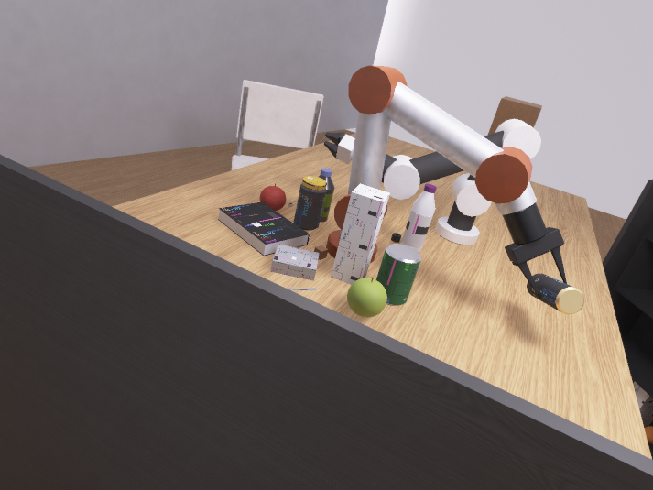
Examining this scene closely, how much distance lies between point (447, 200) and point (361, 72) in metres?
0.844

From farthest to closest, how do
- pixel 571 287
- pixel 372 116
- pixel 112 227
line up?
pixel 372 116 → pixel 571 287 → pixel 112 227

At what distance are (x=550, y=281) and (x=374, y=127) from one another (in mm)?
470

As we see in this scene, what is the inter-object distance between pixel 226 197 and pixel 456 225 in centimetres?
65.6

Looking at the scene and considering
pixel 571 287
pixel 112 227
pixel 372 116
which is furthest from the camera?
pixel 372 116

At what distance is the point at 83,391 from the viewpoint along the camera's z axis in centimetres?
71.9

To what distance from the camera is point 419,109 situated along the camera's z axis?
0.857m

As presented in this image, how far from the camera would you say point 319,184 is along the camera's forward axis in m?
1.080

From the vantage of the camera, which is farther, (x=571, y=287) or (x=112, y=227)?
(x=571, y=287)

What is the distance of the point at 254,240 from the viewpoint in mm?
992

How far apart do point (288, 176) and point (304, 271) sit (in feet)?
2.068

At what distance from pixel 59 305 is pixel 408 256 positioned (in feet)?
1.974

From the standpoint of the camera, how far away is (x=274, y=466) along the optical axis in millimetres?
567

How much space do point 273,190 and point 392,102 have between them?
0.422m

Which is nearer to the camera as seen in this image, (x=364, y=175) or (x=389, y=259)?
(x=389, y=259)

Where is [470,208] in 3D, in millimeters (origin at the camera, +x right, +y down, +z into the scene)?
(399, -102, 1218)

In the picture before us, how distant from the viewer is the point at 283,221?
1083 millimetres

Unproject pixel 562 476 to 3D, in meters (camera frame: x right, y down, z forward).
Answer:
(0.210, 0.206, 0.392)

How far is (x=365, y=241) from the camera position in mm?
894

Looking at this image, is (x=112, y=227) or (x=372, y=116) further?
(x=372, y=116)

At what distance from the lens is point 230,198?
1.215 meters

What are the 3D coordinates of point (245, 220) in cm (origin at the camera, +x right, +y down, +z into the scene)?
(-19.1, -5.9, 104.5)

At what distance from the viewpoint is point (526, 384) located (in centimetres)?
77.1
